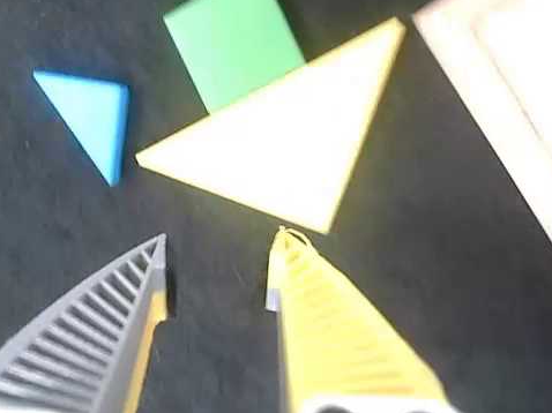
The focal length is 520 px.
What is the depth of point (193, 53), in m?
0.17
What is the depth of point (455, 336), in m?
0.18
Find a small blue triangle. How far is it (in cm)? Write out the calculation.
Pixel: (90, 113)
Endpoints: (71, 130), (127, 91)
Size in the image = √((127 − 71)² + (130 − 91)²) = 68 px
True size ≈ 2.4 cm
Distance = focal length × true size / size in the image = 520 × 2.4 / 68 = 18.4 cm
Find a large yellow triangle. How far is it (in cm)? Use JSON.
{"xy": [286, 143], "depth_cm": 16.7}
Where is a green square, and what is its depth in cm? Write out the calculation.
Pixel: (235, 38)
Endpoints: (184, 62), (283, 12)
Size in the image = √((283 − 184)² + (62 − 12)²) = 111 px
True size ≈ 3.4 cm
Distance = focal length × true size / size in the image = 520 × 3.4 / 111 = 15.9 cm
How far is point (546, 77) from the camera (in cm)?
15.3
